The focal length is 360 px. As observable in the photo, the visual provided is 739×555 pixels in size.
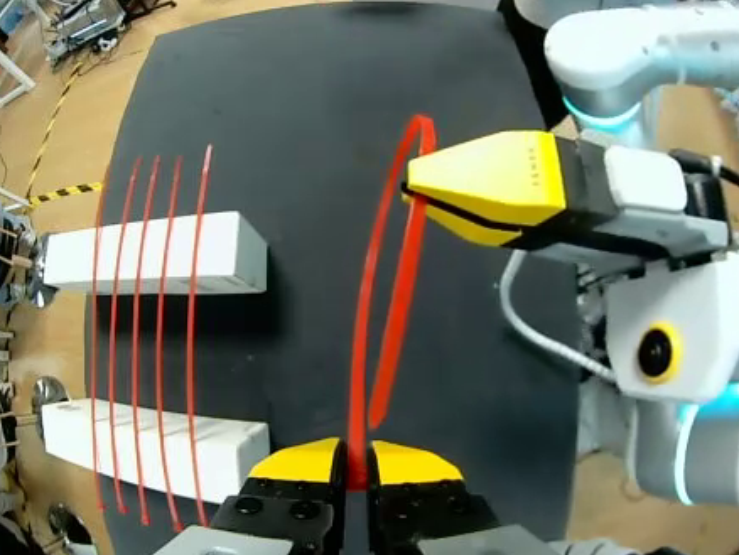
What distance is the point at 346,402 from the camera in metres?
0.393

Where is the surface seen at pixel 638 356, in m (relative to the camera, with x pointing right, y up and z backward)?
(0.127, -0.036, -0.130)

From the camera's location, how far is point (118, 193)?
443 mm

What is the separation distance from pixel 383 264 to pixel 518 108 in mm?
330

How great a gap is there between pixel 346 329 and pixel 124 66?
2.187 m

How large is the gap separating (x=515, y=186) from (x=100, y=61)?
262.4cm

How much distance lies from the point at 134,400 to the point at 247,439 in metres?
0.124

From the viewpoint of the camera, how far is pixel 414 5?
52.3 cm

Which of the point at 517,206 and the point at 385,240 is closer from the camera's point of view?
the point at 517,206

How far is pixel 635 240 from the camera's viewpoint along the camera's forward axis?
11.7cm

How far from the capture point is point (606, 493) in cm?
104.4

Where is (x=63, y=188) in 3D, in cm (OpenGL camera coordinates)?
(-159.9, 48.9, -132.1)

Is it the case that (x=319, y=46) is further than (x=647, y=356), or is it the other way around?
(x=319, y=46)

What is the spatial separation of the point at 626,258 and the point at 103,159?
1.964m

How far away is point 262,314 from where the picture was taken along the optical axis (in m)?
0.412

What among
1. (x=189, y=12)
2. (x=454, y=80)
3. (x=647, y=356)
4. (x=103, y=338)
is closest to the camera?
(x=647, y=356)

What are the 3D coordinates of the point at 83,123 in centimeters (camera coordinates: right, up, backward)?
(-159.6, 88.6, -139.1)

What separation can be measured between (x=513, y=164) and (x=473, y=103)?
452 millimetres

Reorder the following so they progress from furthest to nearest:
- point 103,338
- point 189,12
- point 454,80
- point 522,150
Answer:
point 189,12
point 454,80
point 103,338
point 522,150

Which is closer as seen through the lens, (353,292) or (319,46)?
(353,292)

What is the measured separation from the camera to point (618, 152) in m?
0.091

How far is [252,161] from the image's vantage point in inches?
17.75

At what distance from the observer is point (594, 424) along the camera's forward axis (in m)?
1.001
